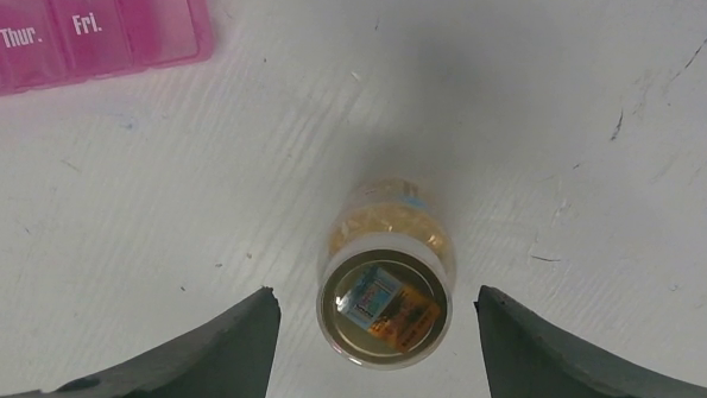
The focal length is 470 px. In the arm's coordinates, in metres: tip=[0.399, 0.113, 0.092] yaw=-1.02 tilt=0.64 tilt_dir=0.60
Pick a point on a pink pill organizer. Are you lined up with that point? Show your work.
Pink pill organizer: pixel (96, 23)
Going straight down, the gripper lands at: (377, 297)
Offset right in the image ≈ -0.113 m
Offset up in the image ≈ 0.094 m
Image right, in the arm's axes = (cos(yaw), sin(yaw)) = (cos(-1.02), sin(-1.02)) = (0.523, -0.852)
Image up, in the arm's axes = (-sin(yaw), cos(yaw)) = (0.852, 0.523)
Move = offset right * image right + offset up * image up = -0.113 * (0.523, -0.852) + 0.094 * (0.852, 0.523) = (0.021, 0.145) m
New position = tip + move = (0.399, 0.113) + (0.021, 0.145) = (0.420, 0.258) m
Distance to move = sqrt(0.021^2 + 0.145^2) = 0.147 m
Lined up (within 0.02 m)? 0.147 >= 0.02, so no
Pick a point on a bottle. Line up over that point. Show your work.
Bottle: pixel (386, 266)
Going straight down, the gripper lands at: (377, 297)
Offset right in the image ≈ 0.004 m
Offset up in the image ≈ 0.015 m
Image right, in the arm's axes = (cos(yaw), sin(yaw)) = (cos(-1.02), sin(-1.02)) = (0.523, -0.852)
Image up, in the arm's axes = (-sin(yaw), cos(yaw)) = (0.852, 0.523)
Move = offset right * image right + offset up * image up = 0.004 * (0.523, -0.852) + 0.015 * (0.852, 0.523) = (0.015, 0.004) m
New position = tip + move = (0.399, 0.113) + (0.015, 0.004) = (0.414, 0.117) m
Distance to move = sqrt(0.015^2 + 0.004^2) = 0.016 m
Lined up already (within 0.02 m)? 0.016 < 0.02, so yes
